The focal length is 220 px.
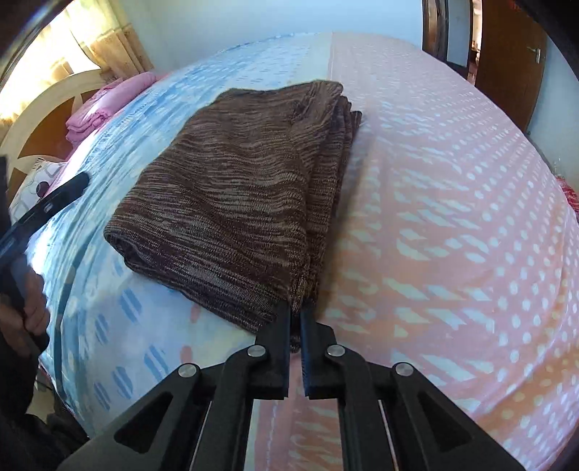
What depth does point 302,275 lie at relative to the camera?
11.7 cm

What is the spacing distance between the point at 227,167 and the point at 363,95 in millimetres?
233

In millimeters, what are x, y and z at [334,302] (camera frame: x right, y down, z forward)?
(24, 31, 126)

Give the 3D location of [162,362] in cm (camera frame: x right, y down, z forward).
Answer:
(-9.2, 8.0, 12.4)

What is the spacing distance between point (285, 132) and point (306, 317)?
158mm

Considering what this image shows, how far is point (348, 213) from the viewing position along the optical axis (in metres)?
0.151

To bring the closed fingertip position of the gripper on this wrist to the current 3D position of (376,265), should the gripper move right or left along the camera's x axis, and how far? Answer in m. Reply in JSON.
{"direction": "right", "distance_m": 0.051}

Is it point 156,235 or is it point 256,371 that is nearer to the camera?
point 256,371

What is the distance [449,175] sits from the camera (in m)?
0.155

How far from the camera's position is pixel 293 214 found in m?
0.131

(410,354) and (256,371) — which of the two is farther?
(410,354)

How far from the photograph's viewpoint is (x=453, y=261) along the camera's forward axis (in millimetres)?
121

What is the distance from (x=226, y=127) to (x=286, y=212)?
138mm

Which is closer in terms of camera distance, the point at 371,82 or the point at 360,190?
the point at 360,190

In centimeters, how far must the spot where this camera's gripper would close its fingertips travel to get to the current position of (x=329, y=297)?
2.3

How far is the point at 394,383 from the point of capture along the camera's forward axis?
0.194 feet

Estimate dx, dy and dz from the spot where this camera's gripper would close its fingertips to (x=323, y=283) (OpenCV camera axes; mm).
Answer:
(18, -16, 3)

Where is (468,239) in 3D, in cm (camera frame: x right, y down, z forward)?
(12.8, -0.7, 12.5)

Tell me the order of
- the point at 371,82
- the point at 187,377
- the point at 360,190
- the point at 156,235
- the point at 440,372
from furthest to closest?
the point at 371,82 → the point at 360,190 → the point at 156,235 → the point at 440,372 → the point at 187,377

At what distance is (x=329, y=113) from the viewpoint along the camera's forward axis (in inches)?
6.93

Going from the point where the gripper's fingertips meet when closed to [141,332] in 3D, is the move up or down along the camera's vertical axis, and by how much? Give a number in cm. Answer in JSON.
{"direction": "down", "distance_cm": 2.9}

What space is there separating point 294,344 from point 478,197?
0.618ft

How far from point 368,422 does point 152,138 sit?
470 mm

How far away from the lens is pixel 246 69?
41.5 centimetres

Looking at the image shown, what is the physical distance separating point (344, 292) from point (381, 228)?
0.052 meters

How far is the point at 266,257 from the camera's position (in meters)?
0.124

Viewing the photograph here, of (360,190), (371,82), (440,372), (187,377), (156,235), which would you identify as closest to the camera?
(187,377)
